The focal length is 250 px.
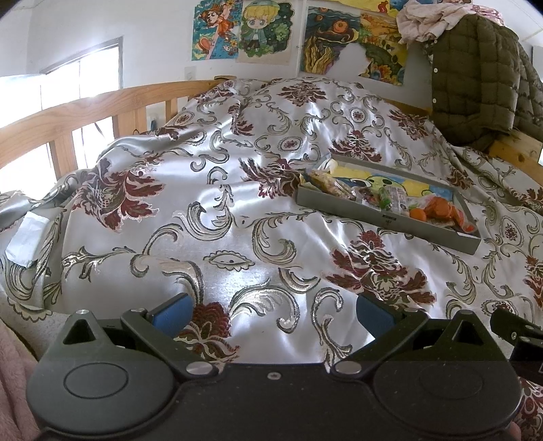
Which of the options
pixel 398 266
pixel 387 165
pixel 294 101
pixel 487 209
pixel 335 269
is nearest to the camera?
pixel 335 269

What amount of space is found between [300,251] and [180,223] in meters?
0.15

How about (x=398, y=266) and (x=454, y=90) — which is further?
(x=454, y=90)

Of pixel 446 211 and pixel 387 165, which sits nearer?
pixel 446 211

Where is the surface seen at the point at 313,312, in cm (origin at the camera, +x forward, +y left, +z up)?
(22.9, -3.6, -7.4)

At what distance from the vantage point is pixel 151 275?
0.633ft

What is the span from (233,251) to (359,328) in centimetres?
16.8

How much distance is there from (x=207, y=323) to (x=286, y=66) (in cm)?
122.5

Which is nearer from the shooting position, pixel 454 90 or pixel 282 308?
pixel 282 308

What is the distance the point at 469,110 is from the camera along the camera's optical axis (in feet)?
2.18

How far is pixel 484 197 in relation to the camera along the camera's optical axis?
0.48 metres

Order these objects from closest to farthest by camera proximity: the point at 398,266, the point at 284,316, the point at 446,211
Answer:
1. the point at 284,316
2. the point at 398,266
3. the point at 446,211

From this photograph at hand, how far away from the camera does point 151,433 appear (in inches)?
1.40

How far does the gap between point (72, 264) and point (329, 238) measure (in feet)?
1.03

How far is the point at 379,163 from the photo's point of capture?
2.167 ft

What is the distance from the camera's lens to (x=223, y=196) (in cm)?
35.5

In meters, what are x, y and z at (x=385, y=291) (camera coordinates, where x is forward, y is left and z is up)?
(0.296, -0.139, -0.072)

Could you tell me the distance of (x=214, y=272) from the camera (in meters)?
0.22

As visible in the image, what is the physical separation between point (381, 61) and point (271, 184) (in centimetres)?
107.0

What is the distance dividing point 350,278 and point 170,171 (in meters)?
0.28

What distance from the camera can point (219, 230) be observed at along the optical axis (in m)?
0.31

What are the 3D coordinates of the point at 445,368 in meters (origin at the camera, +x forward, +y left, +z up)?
(0.050, -0.046, -0.036)

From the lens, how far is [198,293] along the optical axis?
8.15 inches
